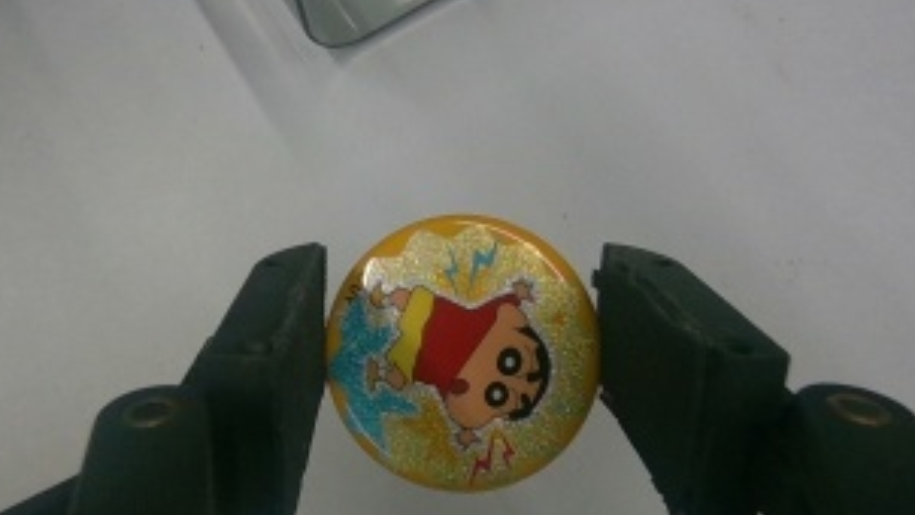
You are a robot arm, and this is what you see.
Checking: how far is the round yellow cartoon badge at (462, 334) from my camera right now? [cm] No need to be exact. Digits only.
9
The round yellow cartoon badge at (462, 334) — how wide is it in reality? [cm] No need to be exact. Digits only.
4
